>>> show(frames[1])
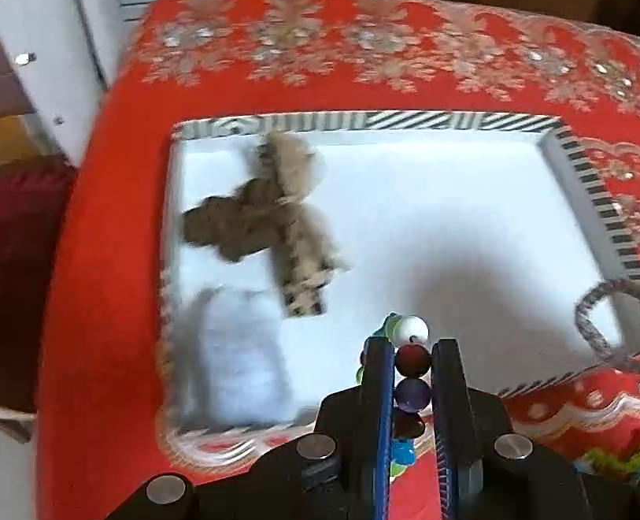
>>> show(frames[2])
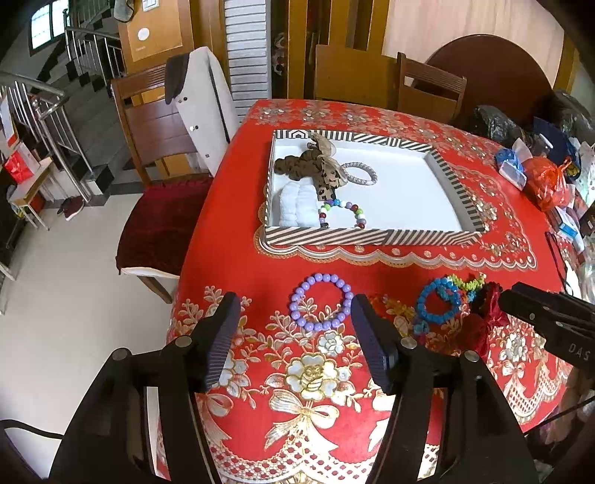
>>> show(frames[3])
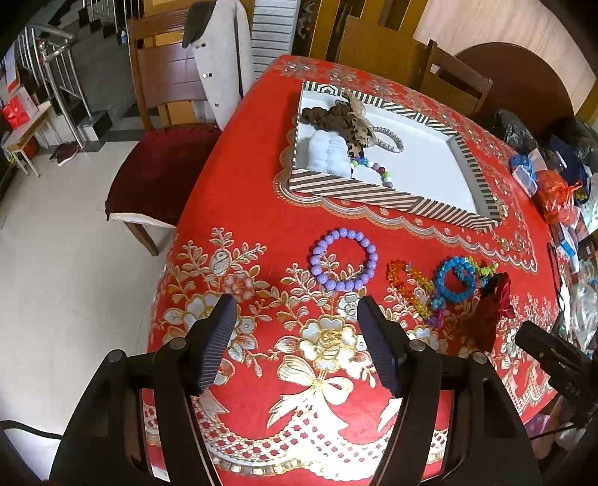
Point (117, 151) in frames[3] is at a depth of 119.5 cm.
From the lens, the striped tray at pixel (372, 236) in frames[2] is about 26.7 cm away.
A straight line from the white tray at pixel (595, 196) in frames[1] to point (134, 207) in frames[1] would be 36.9 cm long.
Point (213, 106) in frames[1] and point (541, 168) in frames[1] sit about 29.9 cm from each other.
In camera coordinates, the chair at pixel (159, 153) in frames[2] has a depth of 75.8 cm.
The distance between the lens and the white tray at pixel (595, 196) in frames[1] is 35.3 cm.
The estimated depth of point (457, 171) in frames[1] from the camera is 38.4 cm.
